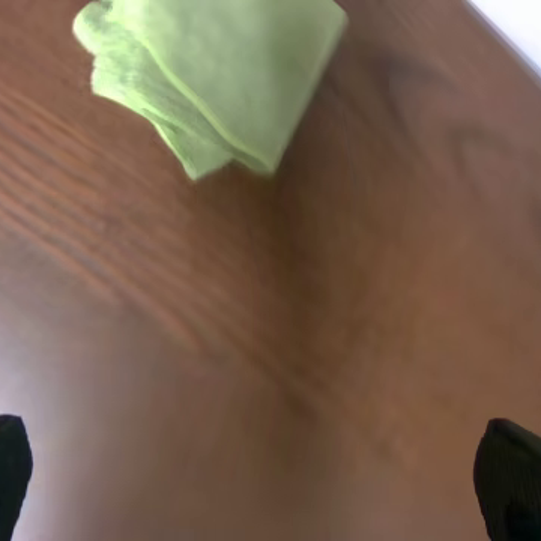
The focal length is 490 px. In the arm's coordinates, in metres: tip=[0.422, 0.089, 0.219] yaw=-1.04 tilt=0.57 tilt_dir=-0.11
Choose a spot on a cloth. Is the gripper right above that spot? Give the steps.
Cloth: at (209, 65)
Going straight down, the gripper lands at: (116, 321)
Error right in the image: about 0.047 m
Error up in the image: about 0.152 m
Image right, in the arm's axes = (cos(yaw), sin(yaw)) = (cos(-1.04), sin(-1.04)) = (0.506, -0.862)
Image up, in the arm's axes = (-sin(yaw), cos(yaw)) = (0.862, 0.506)
Move = error right * image right + error up * image up = 0.047 * (0.506, -0.862) + 0.152 * (0.862, 0.506) = (0.155, 0.036) m
New position = tip + move = (0.422, 0.089) + (0.155, 0.036) = (0.577, 0.125) m
Length of the move = sqrt(0.155^2 + 0.036^2) = 0.159 m
Lined up (within 0.02 m)? 0.159 >= 0.02, so no
